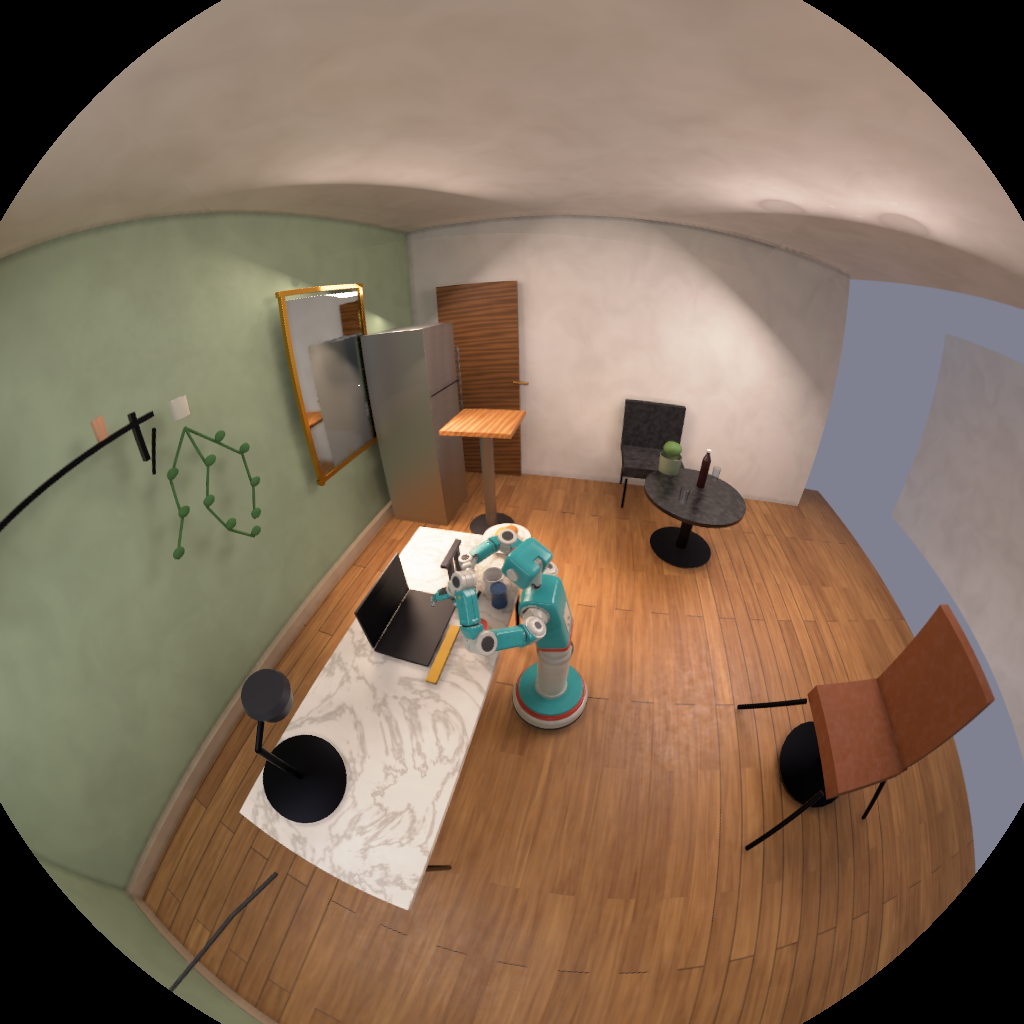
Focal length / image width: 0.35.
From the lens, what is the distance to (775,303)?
7.349 ft

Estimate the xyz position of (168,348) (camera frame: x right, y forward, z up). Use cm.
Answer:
(-163.2, 98.4, 77.7)

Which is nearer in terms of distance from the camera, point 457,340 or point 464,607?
point 464,607

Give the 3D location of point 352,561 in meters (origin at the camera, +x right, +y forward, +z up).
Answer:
(-1.335, 2.747, -0.414)

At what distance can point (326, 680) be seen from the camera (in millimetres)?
1079

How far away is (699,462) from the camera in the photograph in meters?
3.342

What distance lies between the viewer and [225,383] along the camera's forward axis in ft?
4.572

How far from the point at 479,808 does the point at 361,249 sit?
149.81 inches

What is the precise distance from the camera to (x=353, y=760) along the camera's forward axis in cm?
83.9

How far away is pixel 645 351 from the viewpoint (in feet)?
9.496

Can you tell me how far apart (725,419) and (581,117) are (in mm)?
3007

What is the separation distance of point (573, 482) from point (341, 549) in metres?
2.400

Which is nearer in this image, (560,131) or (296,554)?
(560,131)

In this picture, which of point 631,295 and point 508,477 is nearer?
point 631,295

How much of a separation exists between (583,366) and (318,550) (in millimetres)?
2806

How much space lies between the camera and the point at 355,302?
2172mm

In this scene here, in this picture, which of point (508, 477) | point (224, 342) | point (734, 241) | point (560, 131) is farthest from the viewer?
point (508, 477)

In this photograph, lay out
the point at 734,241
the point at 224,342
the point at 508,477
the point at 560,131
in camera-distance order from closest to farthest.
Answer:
the point at 560,131 < the point at 224,342 < the point at 734,241 < the point at 508,477

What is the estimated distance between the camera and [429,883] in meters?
0.908

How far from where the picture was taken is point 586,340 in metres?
2.980

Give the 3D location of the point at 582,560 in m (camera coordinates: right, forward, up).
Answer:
(0.551, 2.718, -0.379)

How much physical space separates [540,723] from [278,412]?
2.344 m

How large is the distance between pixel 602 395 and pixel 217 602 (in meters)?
3.505
